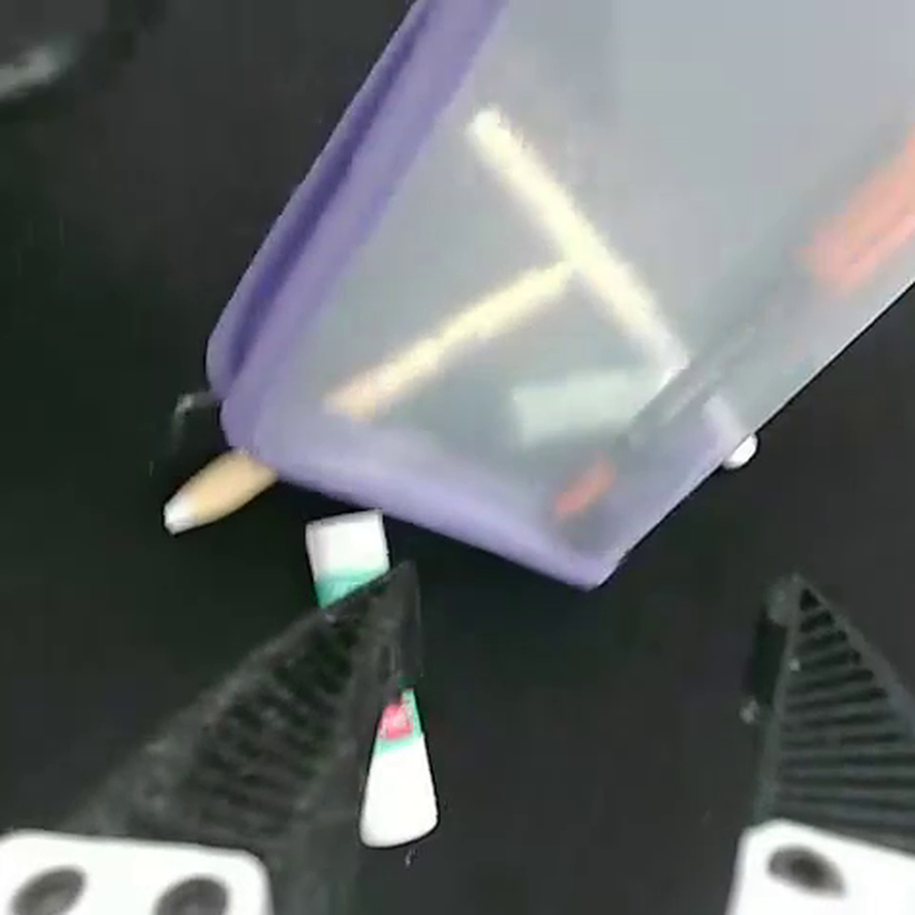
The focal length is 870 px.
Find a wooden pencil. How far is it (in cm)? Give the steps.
Position in the image: (220, 491)
Endpoints: (200, 471), (230, 513)
Span in pixels = √((230 - 200)² + (513 - 471)²) = 52 px
True span ≈ 1.3 cm
Depth = focal length · true span / span in pixels = 870 · 1.3 / 52 = 21.8 cm
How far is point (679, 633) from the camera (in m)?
0.285
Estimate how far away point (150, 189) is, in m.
0.233
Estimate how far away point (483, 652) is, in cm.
25.5
